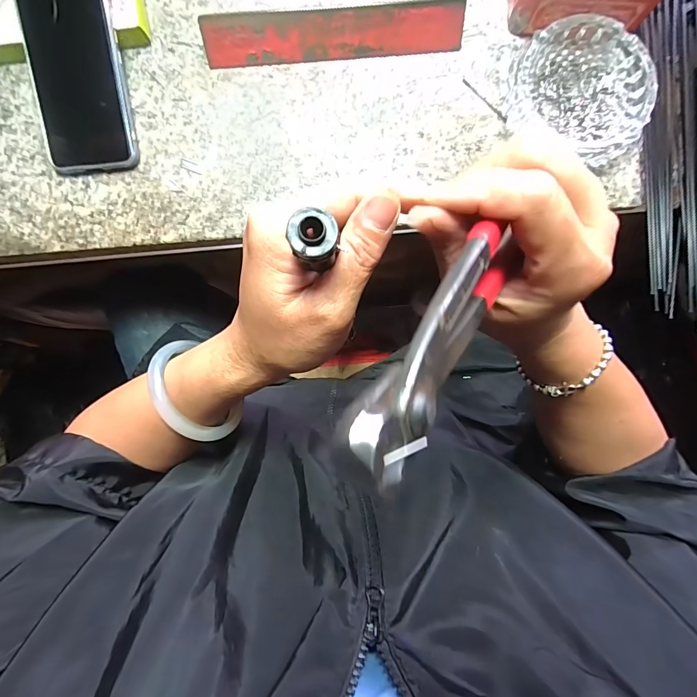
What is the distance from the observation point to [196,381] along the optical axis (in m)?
0.203

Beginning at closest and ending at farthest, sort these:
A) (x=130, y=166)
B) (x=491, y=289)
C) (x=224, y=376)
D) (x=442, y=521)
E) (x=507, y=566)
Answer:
(x=491, y=289)
(x=224, y=376)
(x=507, y=566)
(x=442, y=521)
(x=130, y=166)

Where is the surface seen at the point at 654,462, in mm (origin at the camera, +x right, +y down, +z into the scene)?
(206, 77, 250)

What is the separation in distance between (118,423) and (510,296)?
0.239 meters

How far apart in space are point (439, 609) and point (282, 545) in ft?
0.300

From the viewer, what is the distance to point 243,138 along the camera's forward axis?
0.338 meters

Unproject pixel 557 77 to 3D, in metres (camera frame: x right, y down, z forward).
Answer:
(0.190, -0.246, 0.336)

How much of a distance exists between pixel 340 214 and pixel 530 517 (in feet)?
0.748

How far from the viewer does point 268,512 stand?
0.760 ft

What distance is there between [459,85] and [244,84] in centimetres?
19.9

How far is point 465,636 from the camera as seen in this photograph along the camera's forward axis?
0.612 feet

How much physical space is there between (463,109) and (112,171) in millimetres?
326

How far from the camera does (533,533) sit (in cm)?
23.6

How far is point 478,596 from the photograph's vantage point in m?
0.202

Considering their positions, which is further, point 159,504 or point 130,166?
point 130,166

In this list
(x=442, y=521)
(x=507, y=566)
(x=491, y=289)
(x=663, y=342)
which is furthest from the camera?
(x=663, y=342)

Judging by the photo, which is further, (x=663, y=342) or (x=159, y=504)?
(x=663, y=342)

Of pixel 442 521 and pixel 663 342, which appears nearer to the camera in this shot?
pixel 442 521

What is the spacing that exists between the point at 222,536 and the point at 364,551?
0.261ft

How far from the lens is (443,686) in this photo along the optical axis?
0.162 metres

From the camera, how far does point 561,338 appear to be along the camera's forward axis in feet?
0.669

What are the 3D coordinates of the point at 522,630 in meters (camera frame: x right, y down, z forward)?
(0.086, 0.139, 0.183)

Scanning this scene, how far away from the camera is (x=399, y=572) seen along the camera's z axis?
8.01 inches
